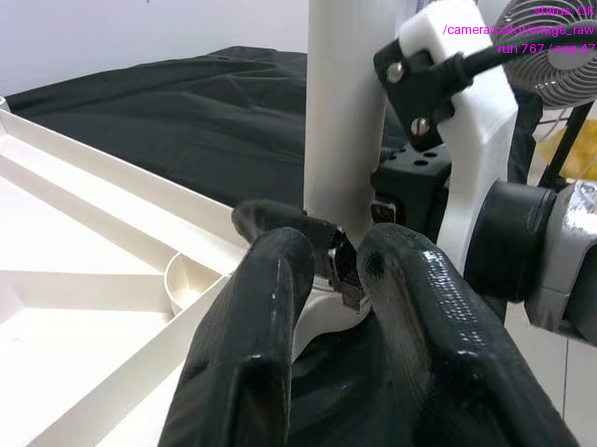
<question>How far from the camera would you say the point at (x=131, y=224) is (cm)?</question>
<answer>24.6</answer>
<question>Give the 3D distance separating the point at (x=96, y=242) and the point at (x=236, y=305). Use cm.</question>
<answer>23.7</answer>
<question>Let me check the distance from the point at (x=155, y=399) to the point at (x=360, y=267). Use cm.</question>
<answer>12.2</answer>
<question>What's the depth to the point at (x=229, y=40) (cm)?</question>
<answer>81.7</answer>
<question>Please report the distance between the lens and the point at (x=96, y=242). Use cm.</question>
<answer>26.2</answer>
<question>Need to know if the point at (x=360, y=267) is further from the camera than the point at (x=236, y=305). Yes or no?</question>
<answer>Yes</answer>
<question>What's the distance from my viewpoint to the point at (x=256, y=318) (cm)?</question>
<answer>6.2</answer>
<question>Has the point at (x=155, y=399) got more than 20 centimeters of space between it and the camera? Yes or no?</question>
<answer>No</answer>
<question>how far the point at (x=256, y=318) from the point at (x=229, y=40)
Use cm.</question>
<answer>87.3</answer>
